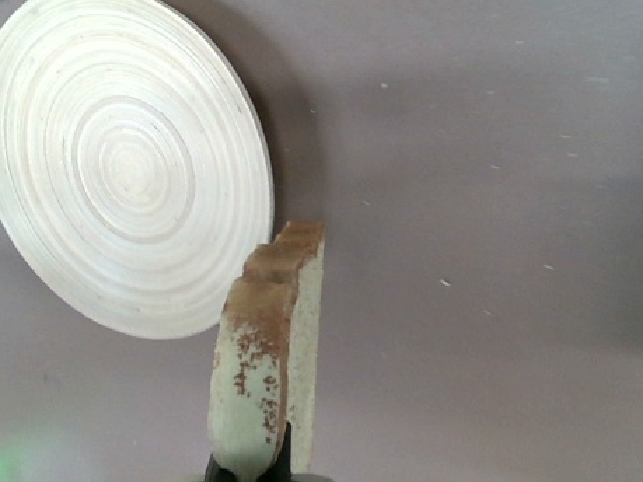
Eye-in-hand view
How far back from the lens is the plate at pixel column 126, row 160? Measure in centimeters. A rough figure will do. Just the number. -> 47
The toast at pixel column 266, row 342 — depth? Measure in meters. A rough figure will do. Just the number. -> 0.12
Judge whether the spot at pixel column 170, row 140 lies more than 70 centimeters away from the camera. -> No.
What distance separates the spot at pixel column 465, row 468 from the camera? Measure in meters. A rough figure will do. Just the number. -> 0.47
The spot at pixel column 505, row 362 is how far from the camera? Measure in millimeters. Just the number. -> 427
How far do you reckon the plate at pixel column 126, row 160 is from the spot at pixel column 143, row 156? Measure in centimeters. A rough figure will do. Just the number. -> 2
